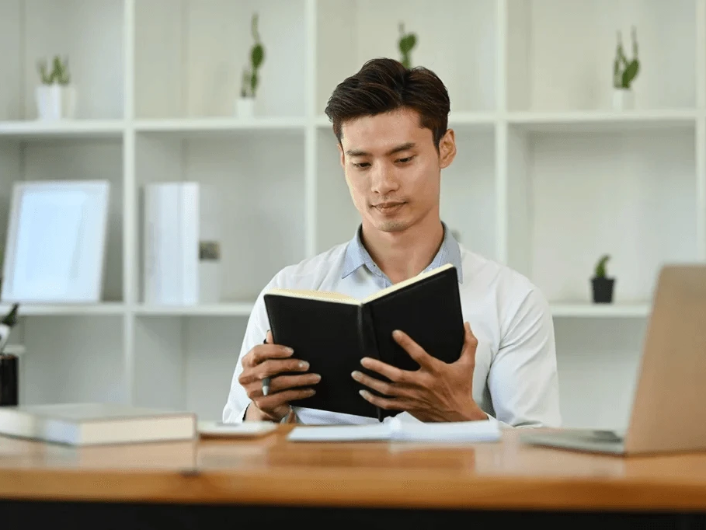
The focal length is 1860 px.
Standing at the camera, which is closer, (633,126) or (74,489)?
(74,489)

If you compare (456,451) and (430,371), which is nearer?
(456,451)

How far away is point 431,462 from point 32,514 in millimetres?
469

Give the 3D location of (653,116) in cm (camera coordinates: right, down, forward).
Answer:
(84, -42, 523)

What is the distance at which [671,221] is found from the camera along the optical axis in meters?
5.79

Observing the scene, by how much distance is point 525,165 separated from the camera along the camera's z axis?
583cm

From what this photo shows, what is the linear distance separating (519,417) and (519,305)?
33cm

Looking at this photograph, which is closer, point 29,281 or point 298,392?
point 298,392

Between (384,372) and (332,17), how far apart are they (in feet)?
9.37

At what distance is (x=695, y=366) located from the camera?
2.26m

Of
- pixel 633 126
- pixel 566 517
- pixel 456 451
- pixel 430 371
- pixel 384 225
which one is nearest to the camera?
pixel 566 517

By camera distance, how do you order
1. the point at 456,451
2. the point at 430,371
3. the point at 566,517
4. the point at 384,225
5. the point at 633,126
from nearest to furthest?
the point at 566,517
the point at 456,451
the point at 430,371
the point at 384,225
the point at 633,126

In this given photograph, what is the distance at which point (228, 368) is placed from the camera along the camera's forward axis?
6.29m

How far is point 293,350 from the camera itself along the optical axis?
3216mm

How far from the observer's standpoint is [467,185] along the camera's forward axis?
236 inches

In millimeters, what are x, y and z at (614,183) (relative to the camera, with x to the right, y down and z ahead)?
(823, -255, 5855)

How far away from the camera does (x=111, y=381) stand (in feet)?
21.0

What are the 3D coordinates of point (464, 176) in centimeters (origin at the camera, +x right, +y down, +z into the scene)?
(36, -28, 601)

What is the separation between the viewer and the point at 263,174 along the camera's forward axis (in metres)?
6.27

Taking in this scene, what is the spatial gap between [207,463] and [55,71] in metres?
4.07

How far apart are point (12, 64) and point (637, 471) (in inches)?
182

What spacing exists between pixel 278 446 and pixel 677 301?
583 mm

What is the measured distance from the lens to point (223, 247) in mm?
6308
